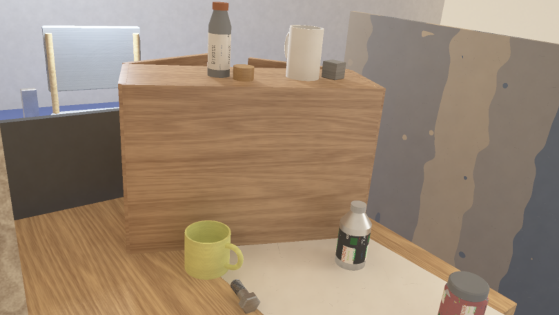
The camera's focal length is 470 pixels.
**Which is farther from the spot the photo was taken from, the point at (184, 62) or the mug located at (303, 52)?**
point at (184, 62)

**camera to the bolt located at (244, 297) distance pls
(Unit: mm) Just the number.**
779

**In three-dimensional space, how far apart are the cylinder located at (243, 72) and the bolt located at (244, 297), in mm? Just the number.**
404

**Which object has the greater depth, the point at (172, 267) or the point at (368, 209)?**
point at (368, 209)

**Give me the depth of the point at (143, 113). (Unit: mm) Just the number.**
826

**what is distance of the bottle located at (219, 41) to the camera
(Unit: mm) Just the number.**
879

